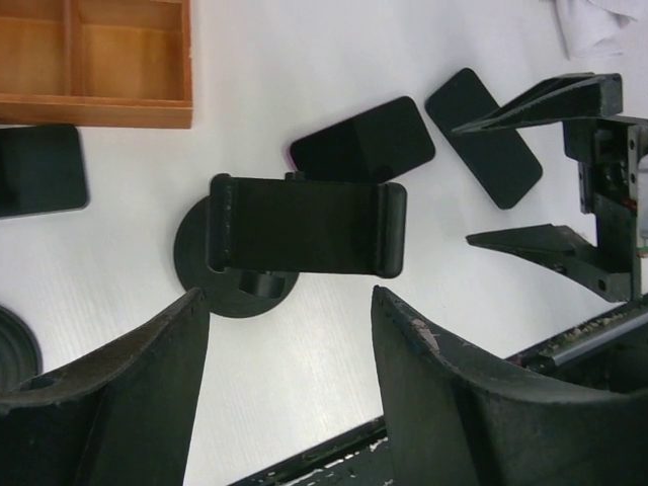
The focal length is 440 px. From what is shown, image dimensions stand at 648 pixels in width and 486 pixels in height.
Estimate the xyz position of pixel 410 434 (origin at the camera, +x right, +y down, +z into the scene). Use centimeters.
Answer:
(1.9, 4.3, 9.9)

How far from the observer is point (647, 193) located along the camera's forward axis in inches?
8.61

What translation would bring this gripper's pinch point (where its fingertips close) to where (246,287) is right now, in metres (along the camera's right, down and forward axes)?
(-0.031, 0.006, 0.093)

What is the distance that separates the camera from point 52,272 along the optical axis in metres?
0.333

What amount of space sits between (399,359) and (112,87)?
35.3cm

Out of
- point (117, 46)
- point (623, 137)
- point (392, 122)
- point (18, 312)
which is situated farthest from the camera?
point (392, 122)

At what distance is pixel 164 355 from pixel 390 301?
6.3 cm

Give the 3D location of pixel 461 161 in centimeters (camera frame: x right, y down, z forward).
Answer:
(14.1, -8.5, 46.4)

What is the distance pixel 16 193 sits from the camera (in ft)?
1.060

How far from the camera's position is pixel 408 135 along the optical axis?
439 mm

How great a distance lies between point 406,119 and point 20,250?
36.3cm

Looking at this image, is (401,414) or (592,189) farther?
(592,189)

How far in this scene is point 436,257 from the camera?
44.6 cm

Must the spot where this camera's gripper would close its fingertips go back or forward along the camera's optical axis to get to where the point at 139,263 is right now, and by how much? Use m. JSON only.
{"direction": "forward", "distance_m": 0.207}

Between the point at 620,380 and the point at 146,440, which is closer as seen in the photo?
the point at 146,440

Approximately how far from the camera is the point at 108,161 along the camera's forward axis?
1.160 feet

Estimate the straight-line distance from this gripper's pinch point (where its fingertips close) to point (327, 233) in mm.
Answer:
30

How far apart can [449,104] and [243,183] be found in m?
0.360

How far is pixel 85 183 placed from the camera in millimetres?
342

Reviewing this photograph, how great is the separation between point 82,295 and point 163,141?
0.145 meters

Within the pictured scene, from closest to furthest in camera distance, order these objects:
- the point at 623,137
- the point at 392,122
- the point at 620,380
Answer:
the point at 623,137 < the point at 392,122 < the point at 620,380

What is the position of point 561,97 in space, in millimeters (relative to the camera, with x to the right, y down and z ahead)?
(144, -88, 274)

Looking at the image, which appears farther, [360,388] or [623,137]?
[360,388]

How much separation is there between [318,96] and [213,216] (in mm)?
296

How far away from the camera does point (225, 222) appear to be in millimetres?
154

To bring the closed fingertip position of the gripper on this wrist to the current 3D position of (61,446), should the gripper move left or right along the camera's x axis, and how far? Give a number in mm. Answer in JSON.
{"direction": "left", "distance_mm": 21}

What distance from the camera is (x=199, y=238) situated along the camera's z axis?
36.5 centimetres
